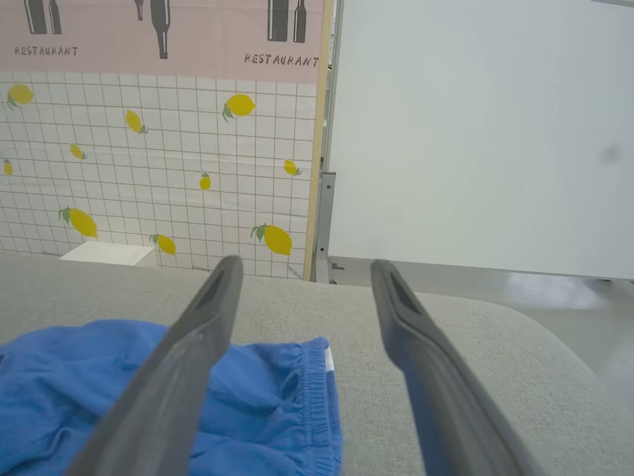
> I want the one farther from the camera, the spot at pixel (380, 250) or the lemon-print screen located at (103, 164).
The spot at pixel (380, 250) is further away.
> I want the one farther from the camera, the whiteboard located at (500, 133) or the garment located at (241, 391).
The whiteboard is further away.
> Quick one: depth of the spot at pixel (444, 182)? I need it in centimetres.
100.4 centimetres, roughly.
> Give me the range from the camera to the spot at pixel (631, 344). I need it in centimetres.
About 91.1 centimetres.
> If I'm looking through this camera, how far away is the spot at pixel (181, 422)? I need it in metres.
0.068 metres, roughly.
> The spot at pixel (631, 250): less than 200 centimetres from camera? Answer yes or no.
Yes.
